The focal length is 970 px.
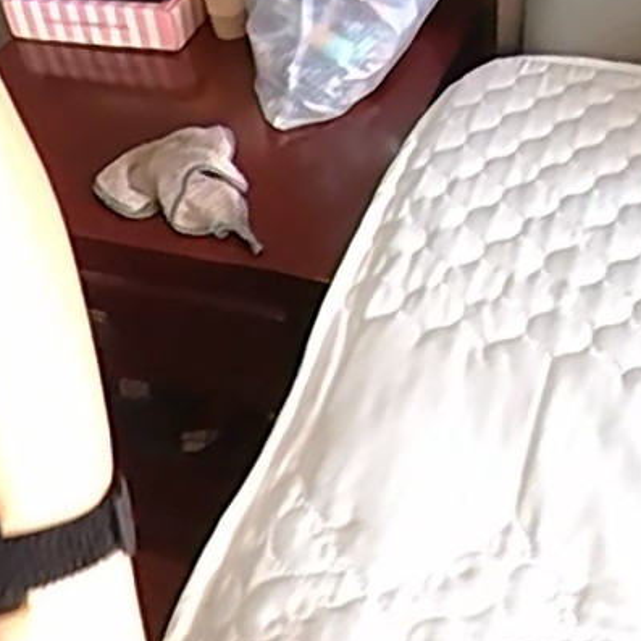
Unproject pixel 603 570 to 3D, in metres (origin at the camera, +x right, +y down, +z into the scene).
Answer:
(0.148, 0.131, 0.517)

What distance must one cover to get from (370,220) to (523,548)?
11.19 inches

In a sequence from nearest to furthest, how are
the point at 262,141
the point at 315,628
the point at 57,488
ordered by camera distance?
the point at 57,488
the point at 315,628
the point at 262,141

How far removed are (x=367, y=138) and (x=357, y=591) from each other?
491 millimetres

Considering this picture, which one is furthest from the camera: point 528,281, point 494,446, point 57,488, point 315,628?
point 528,281

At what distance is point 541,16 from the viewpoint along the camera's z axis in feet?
4.57

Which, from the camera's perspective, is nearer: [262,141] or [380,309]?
[380,309]

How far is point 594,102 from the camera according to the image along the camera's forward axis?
2.581 ft

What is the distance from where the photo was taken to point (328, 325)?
2.190 feet

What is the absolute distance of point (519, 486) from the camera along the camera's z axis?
0.56 meters

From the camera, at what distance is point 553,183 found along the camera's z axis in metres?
0.74

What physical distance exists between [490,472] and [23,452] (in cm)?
33.5

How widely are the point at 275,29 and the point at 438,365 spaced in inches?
14.63

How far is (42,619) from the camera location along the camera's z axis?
0.32 metres

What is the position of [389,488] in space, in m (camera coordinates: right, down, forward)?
(0.040, 0.096, 0.568)

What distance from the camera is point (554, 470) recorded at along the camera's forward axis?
0.56 meters

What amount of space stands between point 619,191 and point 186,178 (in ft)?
1.10

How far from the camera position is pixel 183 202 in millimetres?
793

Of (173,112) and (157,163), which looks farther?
(173,112)

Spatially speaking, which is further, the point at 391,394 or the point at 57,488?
the point at 391,394

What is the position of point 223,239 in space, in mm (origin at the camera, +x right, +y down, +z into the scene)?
(-76, -64, 769)

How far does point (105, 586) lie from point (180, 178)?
486 mm

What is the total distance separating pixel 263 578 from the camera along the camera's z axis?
0.55m
